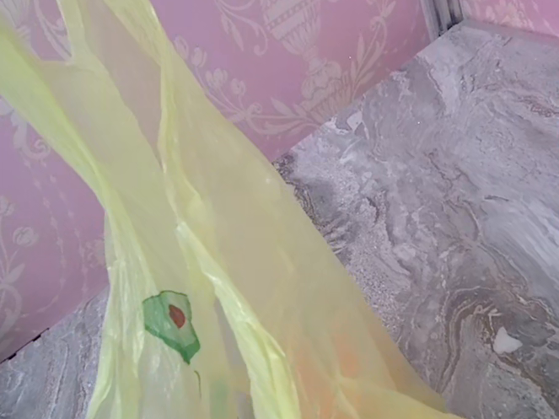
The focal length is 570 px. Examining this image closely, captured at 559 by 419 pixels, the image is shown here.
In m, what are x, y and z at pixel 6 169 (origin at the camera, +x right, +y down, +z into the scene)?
(-0.278, -0.035, 0.642)

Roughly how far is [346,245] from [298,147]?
7.64 inches

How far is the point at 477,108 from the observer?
23.30 inches

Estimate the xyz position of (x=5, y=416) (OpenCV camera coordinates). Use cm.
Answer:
(-25.3, 18.5, 56.5)

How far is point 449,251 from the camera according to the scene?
1.529 feet

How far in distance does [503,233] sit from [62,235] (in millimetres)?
492

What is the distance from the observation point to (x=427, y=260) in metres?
0.471

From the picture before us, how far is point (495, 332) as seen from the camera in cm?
39.1

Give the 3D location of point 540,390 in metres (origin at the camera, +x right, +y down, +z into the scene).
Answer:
(0.171, 0.111, 0.344)

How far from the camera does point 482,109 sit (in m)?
0.588

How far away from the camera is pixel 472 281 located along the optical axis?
432 millimetres

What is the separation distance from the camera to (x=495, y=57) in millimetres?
647

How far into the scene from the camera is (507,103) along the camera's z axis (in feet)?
1.892

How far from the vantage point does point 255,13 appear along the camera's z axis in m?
0.699
